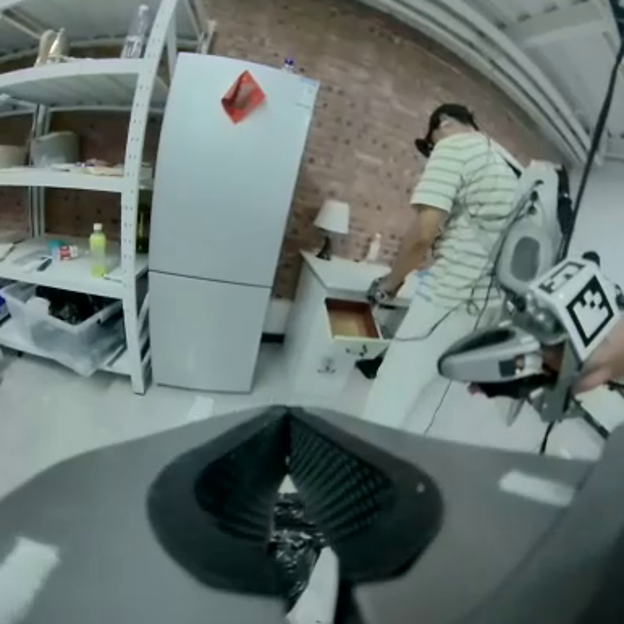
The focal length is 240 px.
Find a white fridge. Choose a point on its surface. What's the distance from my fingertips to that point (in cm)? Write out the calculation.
Where the fingertips would meet: at (298, 401), depth: about 11.0 cm
White fridge: at (222, 233), depth: about 93.2 cm
Forward = object depth - fingertip depth = 93.2 - 11.0 = 82.2 cm
Right of the fingertips: about -24.0 cm
Down from the fingertips: about -27.2 cm
Straight-line distance = sqrt(forward^2 + right^2 + down^2) = sqrt(82.2^2 + (-24.0)^2 + (-27.2)^2) = 89.8 cm
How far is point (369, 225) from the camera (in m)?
1.70
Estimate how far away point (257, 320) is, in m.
1.12
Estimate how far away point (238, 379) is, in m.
1.24
